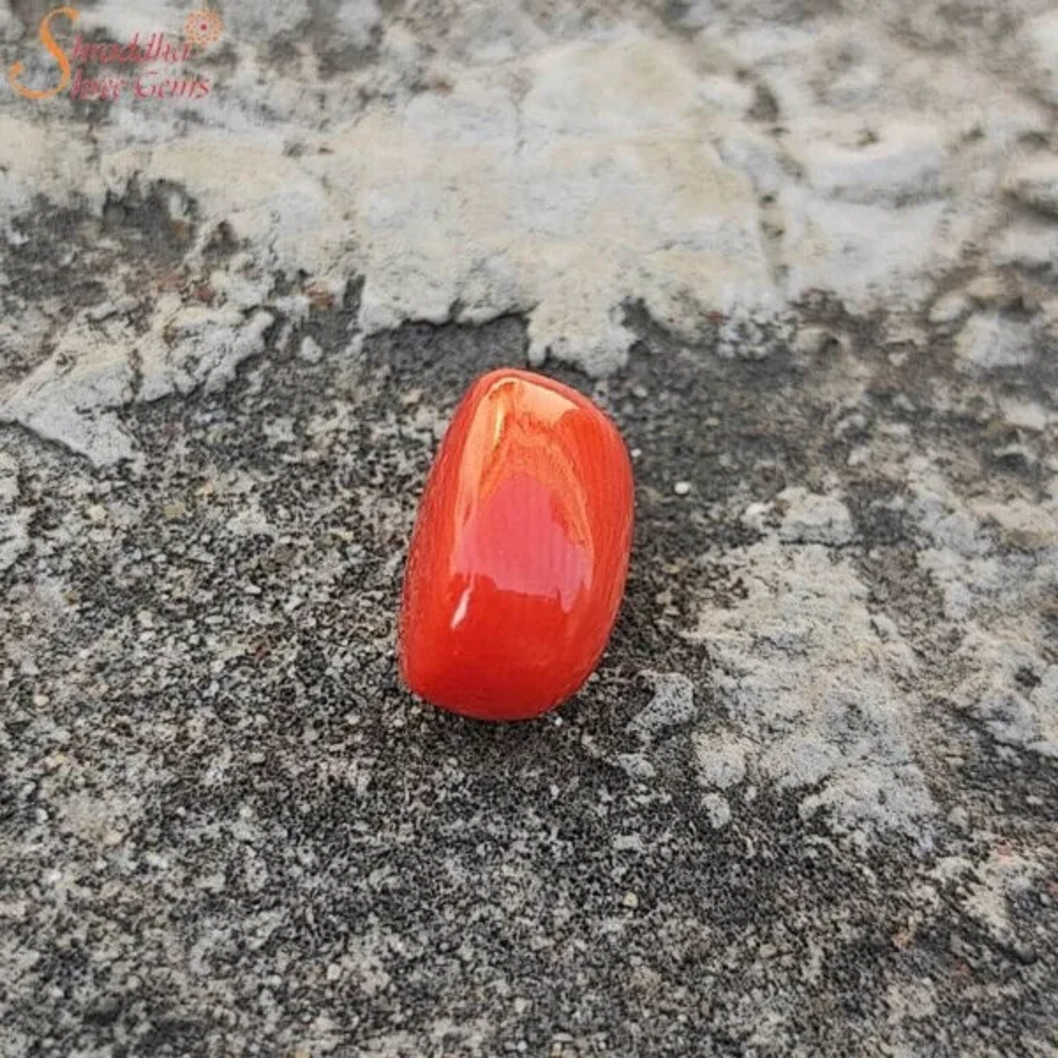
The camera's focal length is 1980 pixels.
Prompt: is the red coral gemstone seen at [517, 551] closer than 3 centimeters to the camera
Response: No

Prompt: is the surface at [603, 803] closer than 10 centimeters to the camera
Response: Yes

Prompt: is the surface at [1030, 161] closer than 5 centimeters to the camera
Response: No

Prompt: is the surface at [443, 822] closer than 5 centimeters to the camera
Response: No

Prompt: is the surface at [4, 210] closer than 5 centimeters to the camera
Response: No

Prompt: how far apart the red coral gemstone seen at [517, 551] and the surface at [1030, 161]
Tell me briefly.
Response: Straight-line distance, the red coral gemstone seen at [517, 551] to the surface at [1030, 161]: 43 millimeters.

